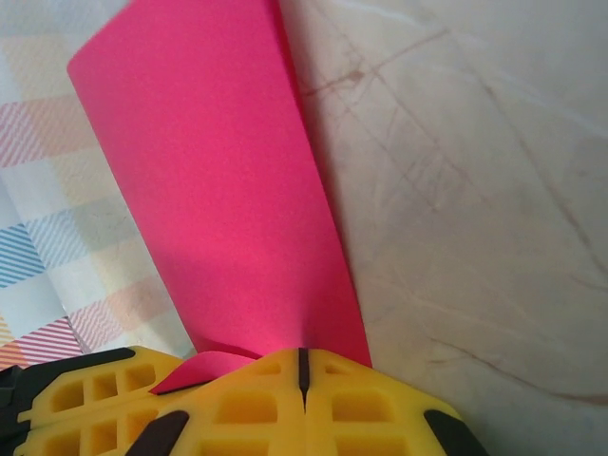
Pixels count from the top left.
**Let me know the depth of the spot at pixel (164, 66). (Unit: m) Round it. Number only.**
0.08

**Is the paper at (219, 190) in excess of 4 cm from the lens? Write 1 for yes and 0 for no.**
1

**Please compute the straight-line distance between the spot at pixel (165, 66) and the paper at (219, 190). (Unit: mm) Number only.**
29

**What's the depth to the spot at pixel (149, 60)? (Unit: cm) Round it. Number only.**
8

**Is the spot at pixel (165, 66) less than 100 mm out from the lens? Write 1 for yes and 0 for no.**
1

